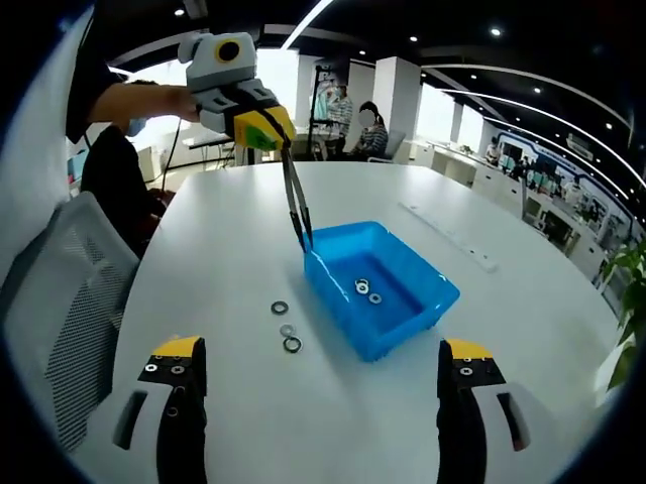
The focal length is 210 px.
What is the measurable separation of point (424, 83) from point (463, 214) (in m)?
5.38

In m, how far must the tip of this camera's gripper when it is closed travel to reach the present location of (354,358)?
0.08

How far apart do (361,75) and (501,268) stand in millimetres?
4978

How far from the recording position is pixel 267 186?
55.2cm

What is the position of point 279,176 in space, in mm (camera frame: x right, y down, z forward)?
(-138, -214, 624)

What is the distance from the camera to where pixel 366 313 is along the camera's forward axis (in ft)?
0.75

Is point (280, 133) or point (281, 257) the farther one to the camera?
point (281, 257)

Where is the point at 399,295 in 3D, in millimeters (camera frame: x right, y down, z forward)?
(95, 63, 252)

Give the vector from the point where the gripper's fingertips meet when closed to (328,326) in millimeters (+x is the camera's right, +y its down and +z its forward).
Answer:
(1, 22, 88)

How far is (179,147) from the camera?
327.3 cm

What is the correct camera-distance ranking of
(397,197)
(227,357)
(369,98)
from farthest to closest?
(369,98) > (397,197) > (227,357)

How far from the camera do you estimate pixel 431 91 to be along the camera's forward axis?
144.63 inches

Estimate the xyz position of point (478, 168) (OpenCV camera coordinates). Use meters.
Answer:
(1.867, -0.936, 1.948)

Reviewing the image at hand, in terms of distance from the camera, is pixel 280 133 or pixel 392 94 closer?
pixel 280 133

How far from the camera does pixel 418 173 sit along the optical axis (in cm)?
86.6

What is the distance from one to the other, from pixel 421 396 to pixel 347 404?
70mm

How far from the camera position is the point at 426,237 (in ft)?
1.27

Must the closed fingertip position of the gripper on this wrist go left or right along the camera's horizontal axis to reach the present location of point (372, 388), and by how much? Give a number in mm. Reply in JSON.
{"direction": "right", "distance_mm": 39}

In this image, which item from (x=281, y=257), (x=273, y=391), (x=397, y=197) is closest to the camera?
(x=273, y=391)

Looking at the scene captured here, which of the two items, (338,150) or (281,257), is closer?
(281,257)

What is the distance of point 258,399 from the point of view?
0.455 feet

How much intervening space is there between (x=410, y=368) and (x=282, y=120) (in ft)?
0.83

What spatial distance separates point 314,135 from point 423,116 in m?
3.74

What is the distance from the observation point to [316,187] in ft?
1.86

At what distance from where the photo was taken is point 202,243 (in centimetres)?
31.3

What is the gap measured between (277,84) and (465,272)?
4.51m

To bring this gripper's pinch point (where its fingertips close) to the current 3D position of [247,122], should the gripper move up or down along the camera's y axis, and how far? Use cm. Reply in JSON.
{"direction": "up", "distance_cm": 15.7}
